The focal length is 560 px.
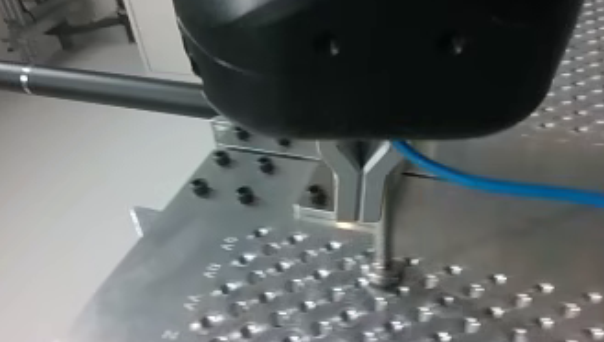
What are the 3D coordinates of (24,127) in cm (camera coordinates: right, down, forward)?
(-88.4, -13.7, 181.0)

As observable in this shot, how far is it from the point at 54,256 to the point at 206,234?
47.16 inches

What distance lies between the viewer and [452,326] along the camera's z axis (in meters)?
0.24

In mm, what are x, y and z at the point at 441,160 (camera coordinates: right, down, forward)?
(85, -6, 337)

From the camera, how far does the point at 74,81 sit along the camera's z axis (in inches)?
20.86

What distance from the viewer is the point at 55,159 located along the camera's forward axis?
5.441 feet

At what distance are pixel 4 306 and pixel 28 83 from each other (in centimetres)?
88.9

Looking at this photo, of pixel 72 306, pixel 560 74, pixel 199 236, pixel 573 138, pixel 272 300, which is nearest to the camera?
pixel 272 300

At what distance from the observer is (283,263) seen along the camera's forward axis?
28.0cm

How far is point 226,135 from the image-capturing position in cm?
37.7

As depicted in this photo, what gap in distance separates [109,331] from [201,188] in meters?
0.10

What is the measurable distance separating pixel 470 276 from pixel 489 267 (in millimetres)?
11

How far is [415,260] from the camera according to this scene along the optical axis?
275mm

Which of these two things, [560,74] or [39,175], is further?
[39,175]

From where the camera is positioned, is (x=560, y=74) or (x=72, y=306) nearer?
(x=560, y=74)

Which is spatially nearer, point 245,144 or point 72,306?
point 245,144

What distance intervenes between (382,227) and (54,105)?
188.1 cm

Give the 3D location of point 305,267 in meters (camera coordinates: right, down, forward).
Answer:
(0.002, 0.048, 0.275)

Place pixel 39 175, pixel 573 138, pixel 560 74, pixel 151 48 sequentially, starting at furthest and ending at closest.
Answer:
pixel 151 48 > pixel 39 175 > pixel 560 74 > pixel 573 138

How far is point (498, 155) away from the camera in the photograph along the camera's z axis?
336mm

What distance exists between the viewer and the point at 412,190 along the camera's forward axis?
0.32 meters

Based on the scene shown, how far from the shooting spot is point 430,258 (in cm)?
27.3

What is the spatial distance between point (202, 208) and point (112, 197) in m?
1.26
